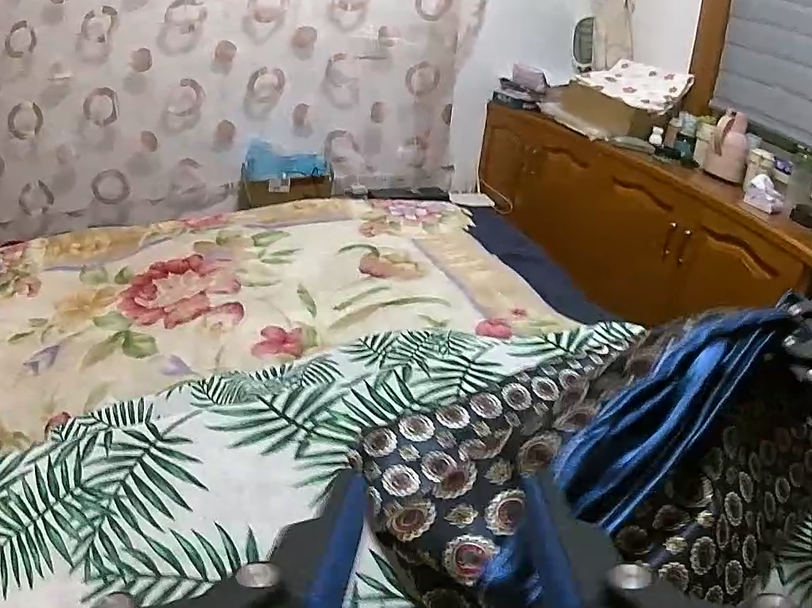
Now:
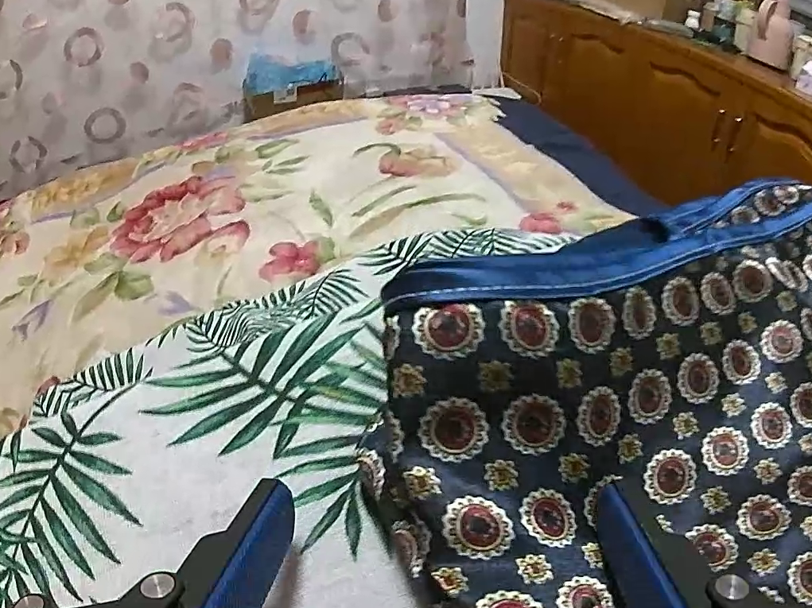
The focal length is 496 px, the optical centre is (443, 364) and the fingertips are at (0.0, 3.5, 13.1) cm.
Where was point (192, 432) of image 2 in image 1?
[242, 442]
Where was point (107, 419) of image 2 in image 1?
[182, 429]
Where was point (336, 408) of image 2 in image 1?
[333, 435]
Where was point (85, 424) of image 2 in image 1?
[165, 430]
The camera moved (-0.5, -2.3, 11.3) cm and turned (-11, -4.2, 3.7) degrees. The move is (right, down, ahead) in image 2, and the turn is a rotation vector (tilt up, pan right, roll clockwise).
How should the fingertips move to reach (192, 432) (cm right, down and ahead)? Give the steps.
Match in image 1: (242, 442)
Lens distortion: noticeable, but triangulation still works here
Corrected for the turn = (242, 442) rotated by (11, 4.2, -3.7) degrees = (288, 357)
Shift in x = 288 − 192 = 96 px
Pixels from centre = 288 − 443 = -155 px
Depth = (focal length × move right − pixels from centre × move ahead) ÷ shift = (496 × (-0.5) − (-155) × 11.3) ÷ 96 = (-248 − (-1751.5)) ÷ 96 = 1503.5 ÷ 96 = 15.7 cm
Right of the camera ≈ -8.9 cm
Down from the camera ≈ 2.4 cm
From the fingertips = (right, down, depth) − fingertips = (-8.9, 2.4, 15.7) − (0.0, 3.5, 13.1) = (-8.9, -1.1, 2.6) cm
Between the fingers? no
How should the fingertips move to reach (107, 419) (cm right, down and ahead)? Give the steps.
Match in image 1: (182, 429)
Lens distortion: too large to triangulate
Estimated depth ≈ 14.8 cm
Right of the camera ≈ -12.1 cm
Down from the camera ≈ 2.0 cm
From the fingertips = (right, down, depth) − fingertips = (-12.1, 2.0, 14.8) − (0.0, 3.5, 13.1) = (-12.1, -1.5, 1.7) cm
Between the fingers? no
